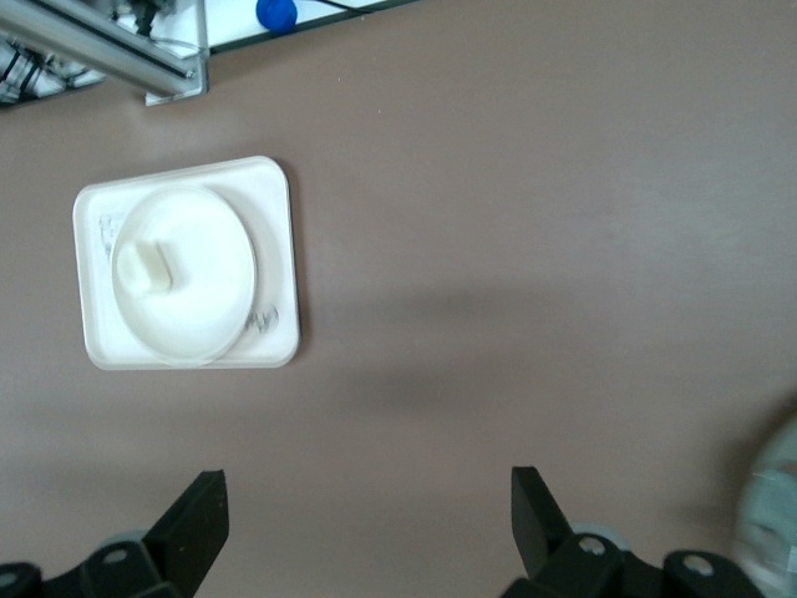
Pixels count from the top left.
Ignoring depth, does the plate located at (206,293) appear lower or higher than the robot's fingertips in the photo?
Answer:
The plate located at (206,293) is higher in the photo.
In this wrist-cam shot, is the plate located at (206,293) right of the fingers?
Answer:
No.
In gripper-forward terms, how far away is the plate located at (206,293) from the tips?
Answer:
Estimated 37.2 centimeters.
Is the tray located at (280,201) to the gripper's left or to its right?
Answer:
Left, judging by the image.
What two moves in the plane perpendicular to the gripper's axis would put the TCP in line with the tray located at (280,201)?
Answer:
Move the gripper 10.9 centimeters left and 12.3 centimeters up.
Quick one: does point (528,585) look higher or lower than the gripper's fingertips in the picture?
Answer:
Point (528,585) is lower in the picture.
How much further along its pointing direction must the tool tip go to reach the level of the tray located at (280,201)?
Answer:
I'd say 34.5 centimeters.
